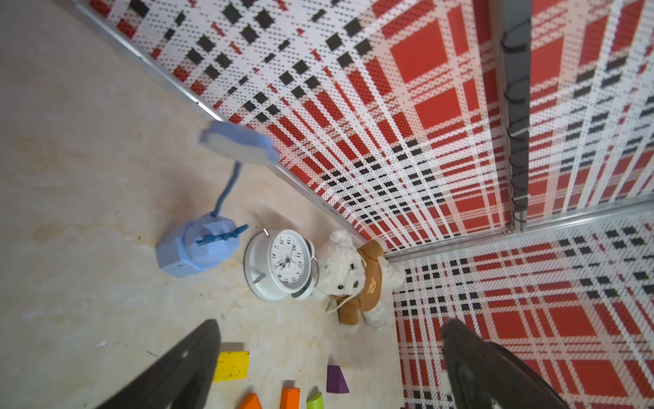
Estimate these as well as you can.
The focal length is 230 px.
If only the clock seen at column 280, row 260 can be moved, which way, left or right, should it go in the camera image to line up with the gripper?
a: right
b: left
a
Should a stitched panorama frame go on the left or right edge to reveal more space on the yellow wooden block seen at column 232, row 365's side of the gripper?
a: left
b: right
a
